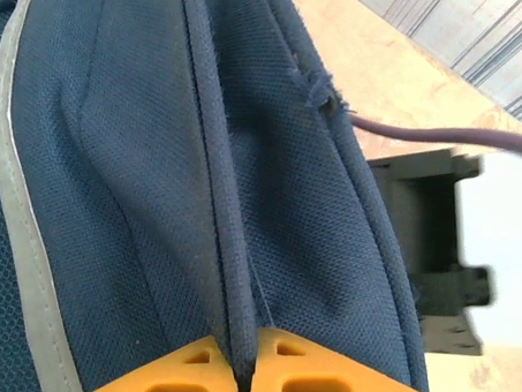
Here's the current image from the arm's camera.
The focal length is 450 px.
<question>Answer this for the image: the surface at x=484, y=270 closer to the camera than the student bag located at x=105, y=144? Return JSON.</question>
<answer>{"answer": false}</answer>
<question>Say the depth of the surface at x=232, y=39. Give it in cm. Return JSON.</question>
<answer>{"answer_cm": 11.2}</answer>
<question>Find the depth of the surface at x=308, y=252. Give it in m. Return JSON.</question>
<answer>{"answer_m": 0.097}</answer>
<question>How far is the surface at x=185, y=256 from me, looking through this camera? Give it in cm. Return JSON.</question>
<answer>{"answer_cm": 9.1}</answer>
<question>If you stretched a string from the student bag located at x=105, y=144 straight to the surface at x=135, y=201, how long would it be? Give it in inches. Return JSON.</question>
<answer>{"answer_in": 0.7}</answer>
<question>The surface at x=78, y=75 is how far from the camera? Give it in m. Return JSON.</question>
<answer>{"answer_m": 0.119}</answer>
